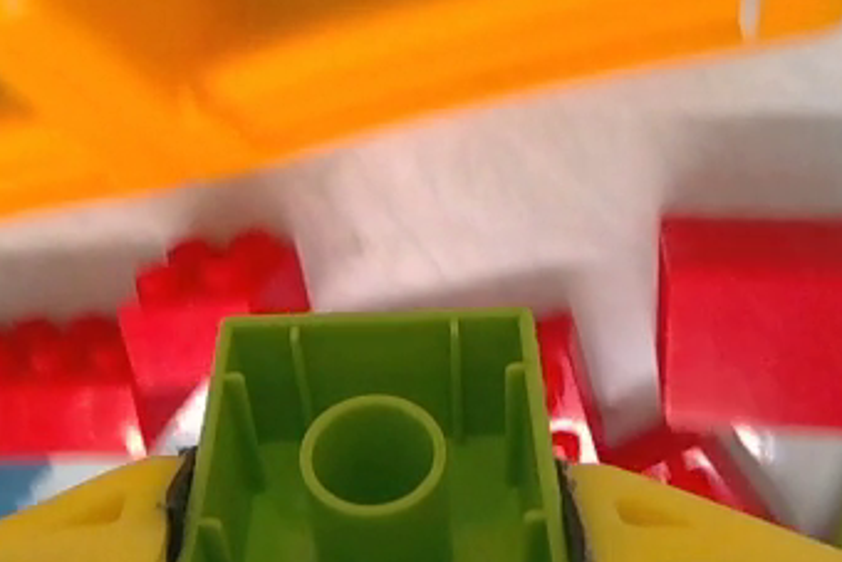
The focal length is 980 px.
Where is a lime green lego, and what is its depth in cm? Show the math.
Position in the image: (333, 543)
Opposite edges: (186, 516), (560, 516)
Span in the image = 560 - 186 = 374 px
Physical span ~ 3.0 cm
Distance from the camera = focal length * physical span / span in the image = 980 * 3.0 / 374 = 7.9 cm
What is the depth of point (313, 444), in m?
0.09
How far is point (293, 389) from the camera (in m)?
0.10
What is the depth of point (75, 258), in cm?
24.0
